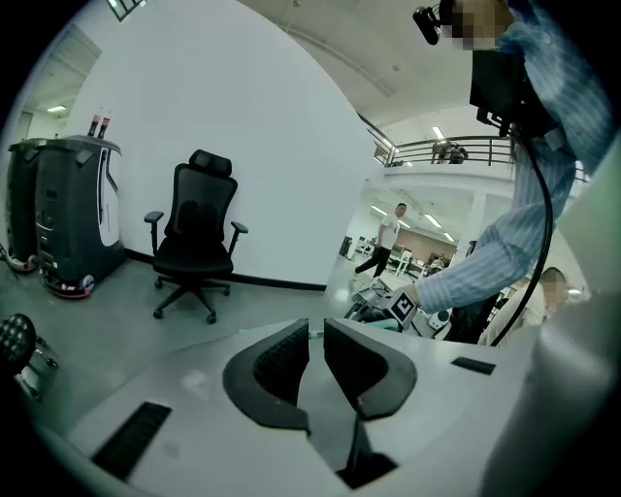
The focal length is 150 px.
How far into the scene is the point at (405, 252), counting from the camera, in m? Return JSON. -> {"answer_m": 4.72}
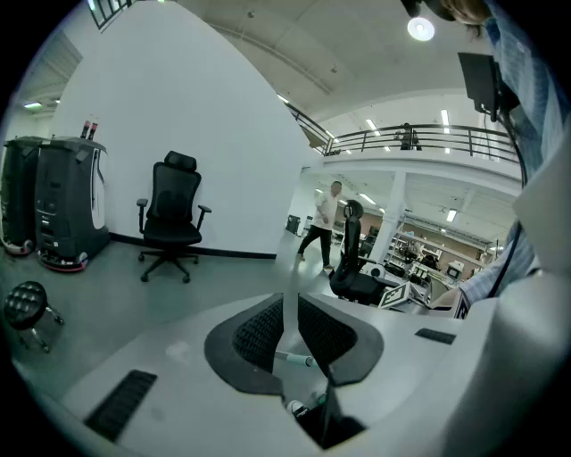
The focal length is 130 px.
How far into the scene is the point at (293, 103), counting from the camera, in m? Return JSON. -> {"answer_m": 3.92}
